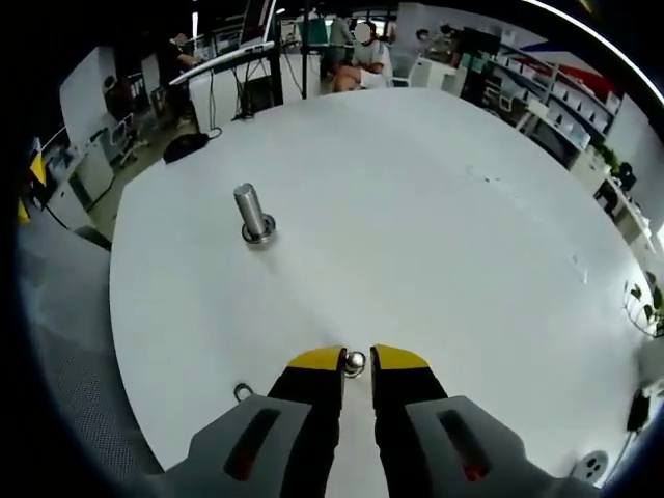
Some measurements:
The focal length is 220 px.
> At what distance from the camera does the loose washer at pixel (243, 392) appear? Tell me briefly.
Roughly 13.0 cm from the viewpoint.
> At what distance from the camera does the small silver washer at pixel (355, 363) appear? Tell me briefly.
Roughly 10.9 cm from the viewpoint.
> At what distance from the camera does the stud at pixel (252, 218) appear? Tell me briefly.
Roughly 18.0 cm from the viewpoint.
